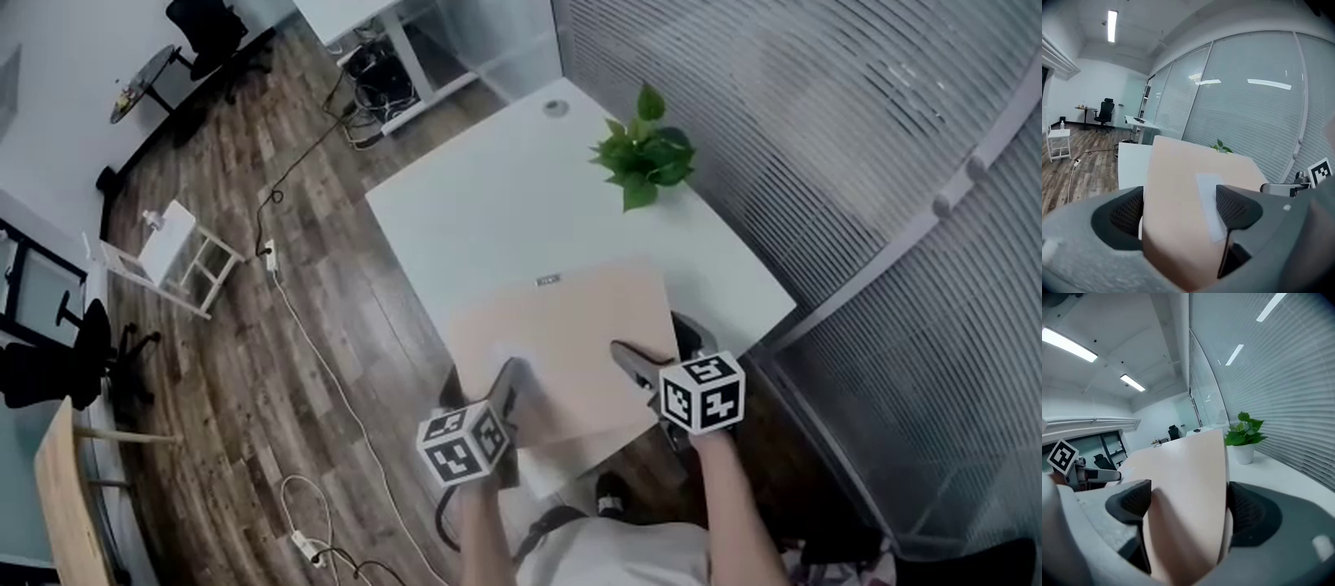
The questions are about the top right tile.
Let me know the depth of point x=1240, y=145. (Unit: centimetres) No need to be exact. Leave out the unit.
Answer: 66
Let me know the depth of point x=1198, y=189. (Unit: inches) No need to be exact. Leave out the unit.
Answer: 4
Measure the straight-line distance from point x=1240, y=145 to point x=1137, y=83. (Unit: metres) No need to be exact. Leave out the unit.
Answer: 4.15
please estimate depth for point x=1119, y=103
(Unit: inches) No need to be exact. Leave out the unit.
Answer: 103
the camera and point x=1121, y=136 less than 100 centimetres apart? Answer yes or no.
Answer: No
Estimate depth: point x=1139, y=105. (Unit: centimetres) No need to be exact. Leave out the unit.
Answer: 317
